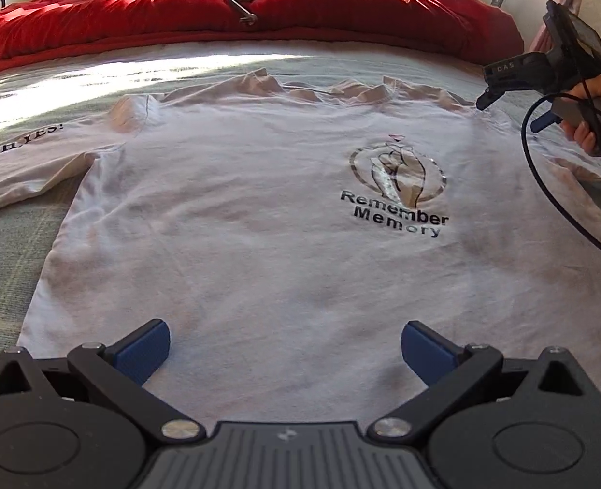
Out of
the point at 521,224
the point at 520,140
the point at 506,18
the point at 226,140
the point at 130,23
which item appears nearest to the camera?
the point at 521,224

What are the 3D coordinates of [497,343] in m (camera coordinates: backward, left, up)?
(-0.161, -0.102, -0.051)

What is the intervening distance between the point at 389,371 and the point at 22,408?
0.448ft

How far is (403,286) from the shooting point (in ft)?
0.61

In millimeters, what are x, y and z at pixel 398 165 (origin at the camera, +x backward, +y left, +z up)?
(-278, -79, 63)

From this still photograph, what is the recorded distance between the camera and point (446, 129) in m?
0.35

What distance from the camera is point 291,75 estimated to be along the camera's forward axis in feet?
1.50

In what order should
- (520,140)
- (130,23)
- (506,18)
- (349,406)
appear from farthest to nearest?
(506,18) > (130,23) > (520,140) > (349,406)

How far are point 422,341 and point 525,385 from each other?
0.06 meters

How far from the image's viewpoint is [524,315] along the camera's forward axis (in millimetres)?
177

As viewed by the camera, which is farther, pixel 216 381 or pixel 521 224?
pixel 521 224

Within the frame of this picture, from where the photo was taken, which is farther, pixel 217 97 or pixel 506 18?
pixel 506 18

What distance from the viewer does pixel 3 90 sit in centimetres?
40.8

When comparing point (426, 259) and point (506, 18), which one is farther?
point (506, 18)

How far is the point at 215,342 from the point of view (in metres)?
0.15

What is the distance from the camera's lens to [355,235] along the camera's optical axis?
0.697 feet

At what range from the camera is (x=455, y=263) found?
204mm

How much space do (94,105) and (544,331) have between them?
0.47 m

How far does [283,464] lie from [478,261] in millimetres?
194

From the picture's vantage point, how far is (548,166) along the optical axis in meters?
0.32

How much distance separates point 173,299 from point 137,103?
259 mm

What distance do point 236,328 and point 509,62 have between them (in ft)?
1.29

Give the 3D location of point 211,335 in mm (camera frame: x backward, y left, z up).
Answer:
(-152, 39, -40)
